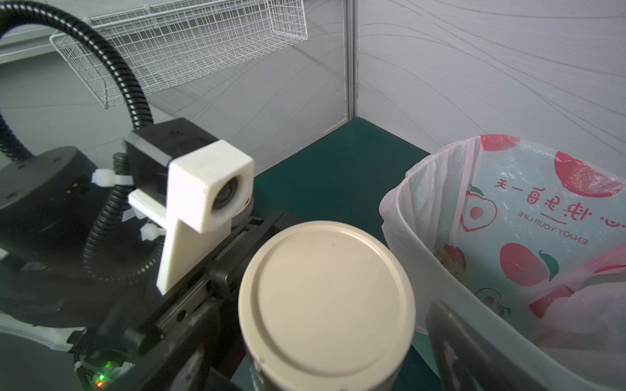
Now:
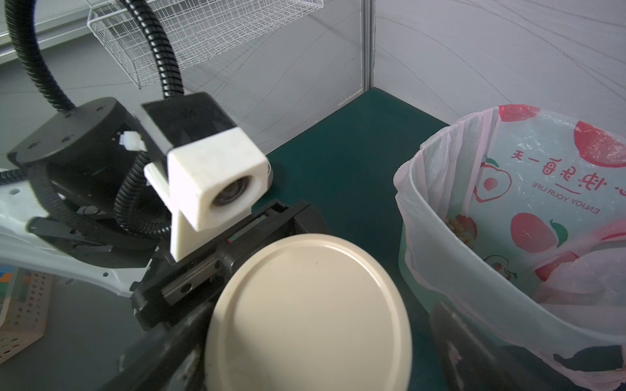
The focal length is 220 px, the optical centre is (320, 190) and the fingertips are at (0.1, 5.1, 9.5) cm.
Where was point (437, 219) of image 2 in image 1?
[424, 248]
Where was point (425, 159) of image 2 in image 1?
[412, 187]
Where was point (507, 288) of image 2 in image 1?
[497, 323]
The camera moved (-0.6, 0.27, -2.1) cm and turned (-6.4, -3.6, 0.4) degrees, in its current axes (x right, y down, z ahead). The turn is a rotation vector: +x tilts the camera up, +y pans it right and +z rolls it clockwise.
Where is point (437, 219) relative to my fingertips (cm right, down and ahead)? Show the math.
Same point in image 1: (424, 248)
Lens distortion: small
Without the rotation = (424, 248) rotated by (6.4, 3.6, -0.4) degrees = (439, 223)
Disparity in y = 223 − 219 = 4 px, too small to triangulate
Estimated depth ≈ 20.6 cm
Right of the camera ≈ 10.9 cm
Down from the camera ≈ 2.5 cm
From the fingertips = (right, down, depth) − fingertips = (10.9, 2.5, 20.6) − (0.1, 5.1, 9.5) = (10.8, -2.6, 11.1) cm
Between the fingers? no
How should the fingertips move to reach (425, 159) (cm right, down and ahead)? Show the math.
Same point in image 1: (412, 187)
Lens distortion: small
Without the rotation = (412, 187) rotated by (6.4, 3.6, -0.4) degrees = (429, 161)
Disparity in x = 429 − 425 = 4 px, too small to triangulate
Estimated depth ≈ 26.7 cm
Right of the camera ≈ 12.7 cm
Down from the camera ≈ -3.5 cm
From the fingertips = (right, down, depth) − fingertips = (12.7, -3.5, 26.7) − (0.1, 5.1, 9.5) = (12.6, -8.6, 17.2) cm
Between the fingers? no
